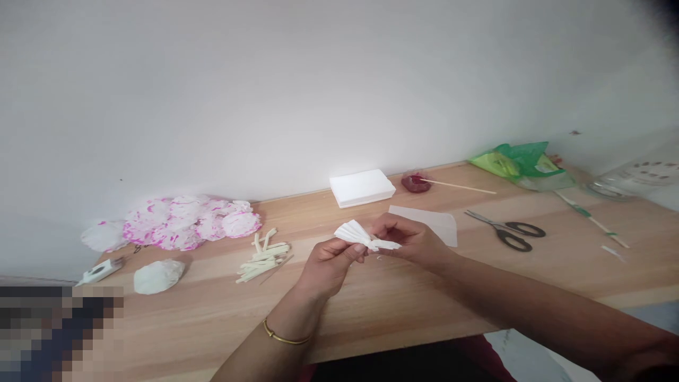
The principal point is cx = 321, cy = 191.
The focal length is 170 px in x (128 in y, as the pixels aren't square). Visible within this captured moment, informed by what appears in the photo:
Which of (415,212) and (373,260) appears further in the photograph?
(415,212)

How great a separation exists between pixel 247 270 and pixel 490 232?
0.487 m

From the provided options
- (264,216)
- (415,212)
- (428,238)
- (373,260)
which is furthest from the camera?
(264,216)

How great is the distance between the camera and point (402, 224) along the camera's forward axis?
229 millimetres

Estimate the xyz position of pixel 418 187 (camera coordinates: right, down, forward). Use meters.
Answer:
(0.229, -0.012, 0.399)

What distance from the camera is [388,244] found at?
7.75 inches

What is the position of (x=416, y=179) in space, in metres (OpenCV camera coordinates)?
(0.243, -0.041, 0.435)

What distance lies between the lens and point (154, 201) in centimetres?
37.8

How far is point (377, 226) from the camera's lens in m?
0.232

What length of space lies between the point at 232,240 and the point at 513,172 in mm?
699

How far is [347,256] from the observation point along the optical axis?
230 mm

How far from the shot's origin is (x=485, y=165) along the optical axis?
42.0 centimetres

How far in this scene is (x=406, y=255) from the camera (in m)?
0.218

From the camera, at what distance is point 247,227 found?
38.4 centimetres

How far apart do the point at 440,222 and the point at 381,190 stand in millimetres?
148

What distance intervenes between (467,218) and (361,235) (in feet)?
0.888

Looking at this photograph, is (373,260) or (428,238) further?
(373,260)

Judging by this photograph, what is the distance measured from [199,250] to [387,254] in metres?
0.430

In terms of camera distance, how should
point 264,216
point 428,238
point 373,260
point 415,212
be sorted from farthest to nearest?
point 264,216 → point 415,212 → point 373,260 → point 428,238

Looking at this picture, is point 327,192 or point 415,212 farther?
point 327,192

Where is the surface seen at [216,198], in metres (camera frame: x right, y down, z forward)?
(-0.260, 0.025, 0.414)

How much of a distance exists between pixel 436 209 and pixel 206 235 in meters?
0.532

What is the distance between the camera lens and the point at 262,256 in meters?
0.351
